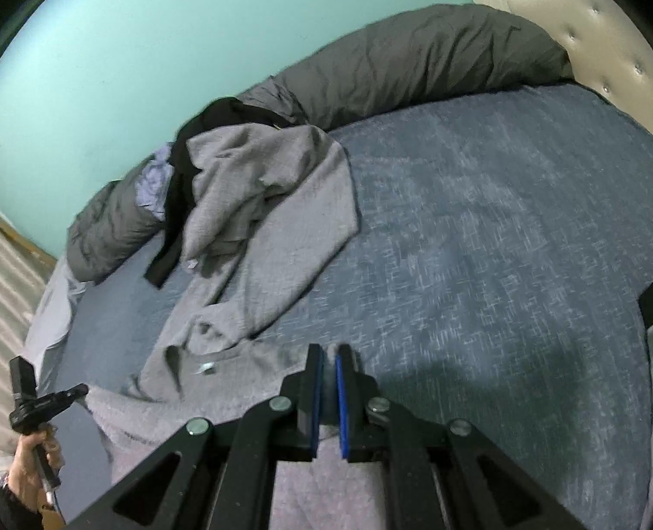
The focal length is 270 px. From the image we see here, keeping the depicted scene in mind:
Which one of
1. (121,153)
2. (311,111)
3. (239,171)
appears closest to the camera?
(239,171)

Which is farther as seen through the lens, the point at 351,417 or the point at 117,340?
the point at 117,340

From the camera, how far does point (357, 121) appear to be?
19.80 inches

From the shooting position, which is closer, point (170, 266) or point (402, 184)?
point (402, 184)

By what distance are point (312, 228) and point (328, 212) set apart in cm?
3.4

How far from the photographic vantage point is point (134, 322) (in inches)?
19.34

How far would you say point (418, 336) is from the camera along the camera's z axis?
0.784 ft

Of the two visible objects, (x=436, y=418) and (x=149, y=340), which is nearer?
(x=436, y=418)

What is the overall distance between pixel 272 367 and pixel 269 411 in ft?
0.661

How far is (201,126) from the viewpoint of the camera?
488 mm

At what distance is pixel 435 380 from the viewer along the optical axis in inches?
8.17

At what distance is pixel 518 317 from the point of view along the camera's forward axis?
200 mm

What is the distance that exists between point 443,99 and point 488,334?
1.596ft

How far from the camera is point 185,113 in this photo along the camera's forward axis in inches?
29.72

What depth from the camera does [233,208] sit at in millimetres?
397

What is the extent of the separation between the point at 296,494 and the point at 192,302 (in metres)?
0.343

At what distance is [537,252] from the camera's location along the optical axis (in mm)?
221

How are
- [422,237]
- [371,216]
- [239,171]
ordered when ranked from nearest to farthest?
[422,237] < [371,216] < [239,171]

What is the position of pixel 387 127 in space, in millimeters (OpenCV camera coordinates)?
(117, -269, 458)

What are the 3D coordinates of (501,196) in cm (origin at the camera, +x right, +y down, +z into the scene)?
(22.3, -9.3, 27.9)

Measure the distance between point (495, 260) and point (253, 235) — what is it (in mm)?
362

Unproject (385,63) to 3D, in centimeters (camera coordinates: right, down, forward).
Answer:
(11.4, -40.5, 40.6)

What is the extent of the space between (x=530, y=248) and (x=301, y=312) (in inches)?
11.07
